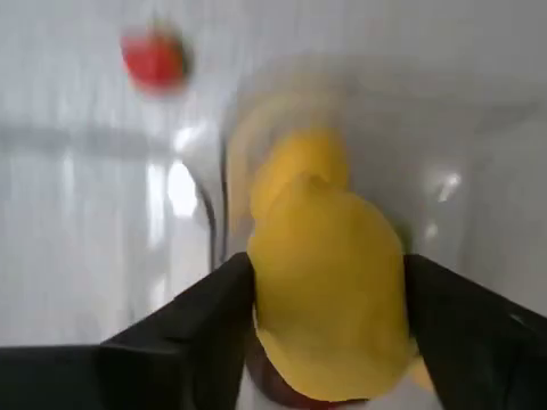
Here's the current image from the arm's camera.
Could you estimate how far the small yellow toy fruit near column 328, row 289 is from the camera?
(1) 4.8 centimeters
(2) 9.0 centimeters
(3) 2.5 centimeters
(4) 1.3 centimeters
(2) 9.0 centimeters
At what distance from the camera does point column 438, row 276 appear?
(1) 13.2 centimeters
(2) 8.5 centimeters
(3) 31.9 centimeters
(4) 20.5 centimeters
(2) 8.5 centimeters
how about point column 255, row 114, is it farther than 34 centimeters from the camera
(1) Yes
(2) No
(2) No
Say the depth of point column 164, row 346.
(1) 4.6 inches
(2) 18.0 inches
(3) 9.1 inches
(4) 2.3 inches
(4) 2.3 inches
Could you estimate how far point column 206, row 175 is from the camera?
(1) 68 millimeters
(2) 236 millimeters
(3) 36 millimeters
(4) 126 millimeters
(2) 236 millimeters
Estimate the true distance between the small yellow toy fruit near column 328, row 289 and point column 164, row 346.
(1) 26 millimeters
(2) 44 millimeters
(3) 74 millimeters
(2) 44 millimeters
